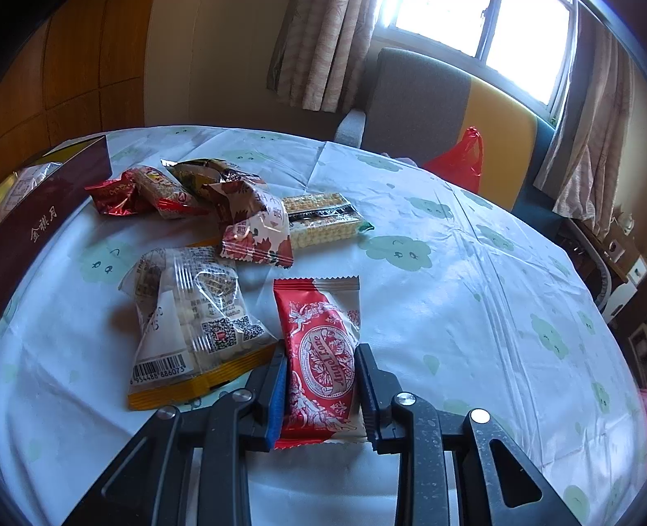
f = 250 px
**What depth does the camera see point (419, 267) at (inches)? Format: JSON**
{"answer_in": 7.7}

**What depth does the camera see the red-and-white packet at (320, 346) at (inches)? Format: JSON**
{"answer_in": 4.2}

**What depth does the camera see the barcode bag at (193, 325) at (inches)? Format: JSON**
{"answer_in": 3.6}

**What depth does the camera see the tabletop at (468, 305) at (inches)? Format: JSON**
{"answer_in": 6.9}

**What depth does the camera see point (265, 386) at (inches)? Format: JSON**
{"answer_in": 3.1}

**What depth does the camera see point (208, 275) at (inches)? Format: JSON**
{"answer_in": 4.2}

